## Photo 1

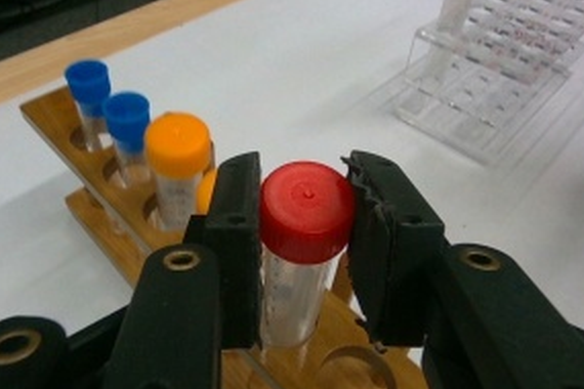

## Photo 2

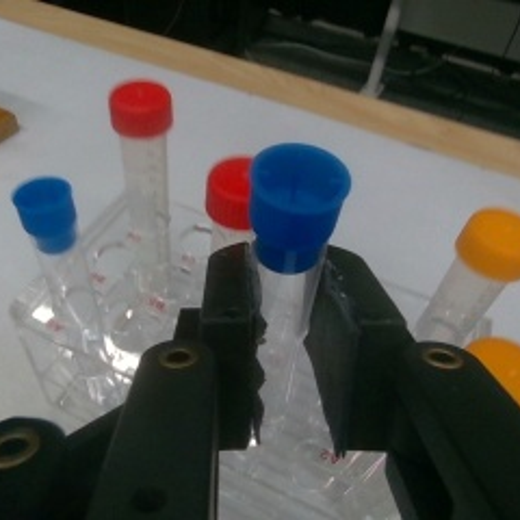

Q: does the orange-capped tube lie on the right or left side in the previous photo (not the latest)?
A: Left
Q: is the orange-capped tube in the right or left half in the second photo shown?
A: Right
